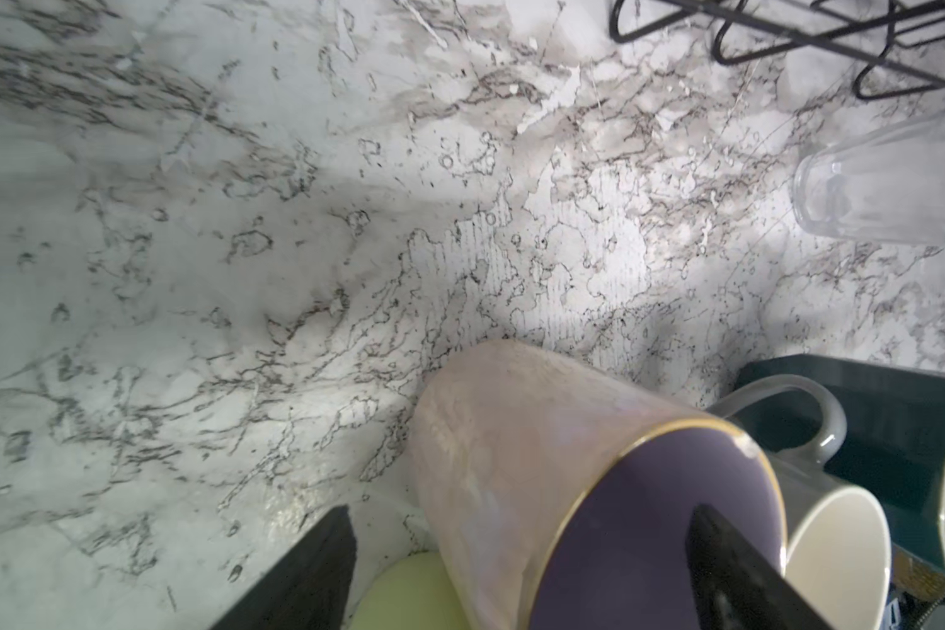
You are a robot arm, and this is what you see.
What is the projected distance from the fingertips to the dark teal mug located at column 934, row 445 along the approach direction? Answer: Looks like 6.7 centimetres.
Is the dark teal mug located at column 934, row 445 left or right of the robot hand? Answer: Easy: right.
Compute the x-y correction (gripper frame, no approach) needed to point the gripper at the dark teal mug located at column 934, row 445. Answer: The gripper should go 17.6 centimetres to the right and 4.6 centimetres down.
